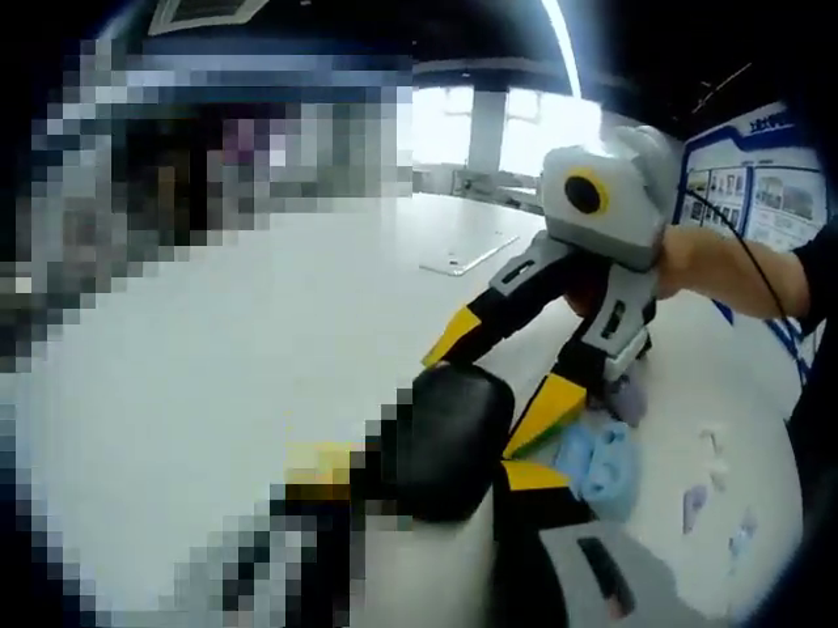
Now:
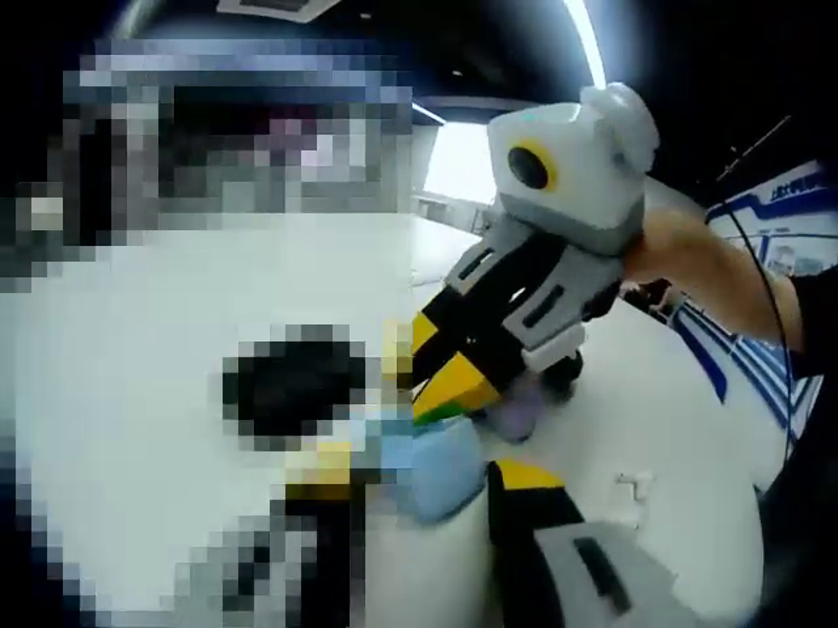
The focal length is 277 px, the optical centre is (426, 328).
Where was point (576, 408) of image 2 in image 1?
[652, 376]
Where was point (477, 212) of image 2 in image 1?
[453, 173]
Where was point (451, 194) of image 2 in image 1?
[424, 160]
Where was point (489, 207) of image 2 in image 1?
[464, 167]
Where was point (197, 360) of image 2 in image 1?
[275, 437]
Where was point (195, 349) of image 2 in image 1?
[264, 421]
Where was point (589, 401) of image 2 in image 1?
[657, 365]
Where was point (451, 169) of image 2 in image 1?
[420, 136]
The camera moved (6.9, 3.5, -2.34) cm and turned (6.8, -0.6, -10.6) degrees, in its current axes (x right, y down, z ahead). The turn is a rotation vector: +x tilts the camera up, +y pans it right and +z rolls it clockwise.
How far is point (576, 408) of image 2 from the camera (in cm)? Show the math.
In image 1: (652, 376)
Lens distortion: too large to triangulate
Depth by eye ≈ 19.9 cm
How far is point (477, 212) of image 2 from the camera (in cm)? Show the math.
In image 1: (453, 173)
Lens distortion: too large to triangulate
Depth by eye ≈ 423.7 cm
